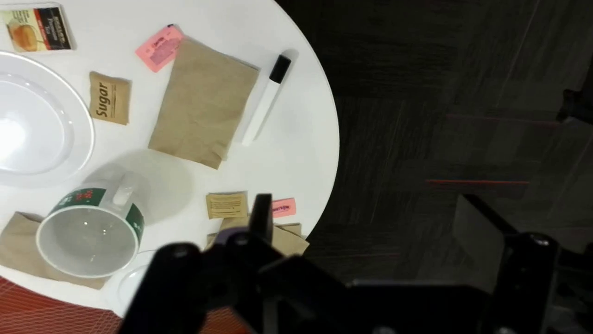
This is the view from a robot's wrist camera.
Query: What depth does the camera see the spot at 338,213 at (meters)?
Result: 1.501 m.
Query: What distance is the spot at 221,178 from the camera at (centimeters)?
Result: 54.3 cm.
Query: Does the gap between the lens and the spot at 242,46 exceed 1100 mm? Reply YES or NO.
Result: NO.
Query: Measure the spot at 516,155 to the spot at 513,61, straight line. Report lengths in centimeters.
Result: 45.3 cm.
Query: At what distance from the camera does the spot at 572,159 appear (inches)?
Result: 63.8 in.
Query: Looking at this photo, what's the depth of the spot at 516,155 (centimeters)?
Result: 154.5 cm.
